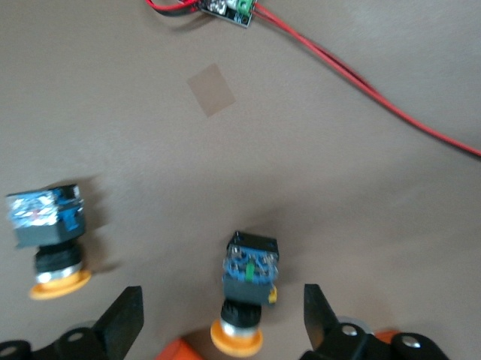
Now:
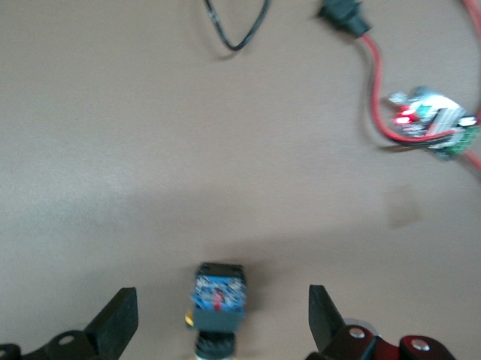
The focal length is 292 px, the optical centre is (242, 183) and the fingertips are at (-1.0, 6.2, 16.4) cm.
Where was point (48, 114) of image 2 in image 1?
out of view
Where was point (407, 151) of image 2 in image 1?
[203, 25]
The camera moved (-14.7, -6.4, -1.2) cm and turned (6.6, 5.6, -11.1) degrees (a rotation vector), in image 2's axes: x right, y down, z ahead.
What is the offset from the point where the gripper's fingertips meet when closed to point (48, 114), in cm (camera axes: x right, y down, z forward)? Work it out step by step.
Same point in image 1: out of view, so can't triangulate
Depth ~ 21.8 cm
Right of the camera ~ -14.7 cm
Down from the camera ~ -5.2 cm
From the fingertips = (right, down, depth) - fingertips = (-14.7, -5.2, 21.8) - (-1.0, 6.2, 16.4) = (-13.7, -11.4, 5.4) cm
Between the fingers? no
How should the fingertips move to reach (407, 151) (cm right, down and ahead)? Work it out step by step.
Same point in image 1: (203, 25)
Lens distortion: small
Corrected for the turn = (203, 25) rotated by (-6.6, -5.6, 11.1) degrees = (204, 57)
Parallax in x = 204 - 407 = -203 px
Pixels from centre = 204 - 242 = -38 px
Depth = (focal length * move right - pixels from centre * move ahead) / parallax = (292 * (-14.7) - (-38) * (-1.2)) / (-203) = (-4292.4 - 45.6) / (-203) = -4338 / (-203) = 21.4 cm
Right of the camera = (x - centre x) * depth / focal length = (407 - 242) * 21.4 / 292 = 12.1 cm
Down from the camera = (y - centre y) * depth / focal length = (151 - 183) * 21.4 / 292 = -2.3 cm
From the fingertips = (right, down, depth) - fingertips = (12.1, -2.3, 21.4) - (-1.0, 6.2, 16.4) = (13.1, -8.5, 5.0) cm
Between the fingers? no
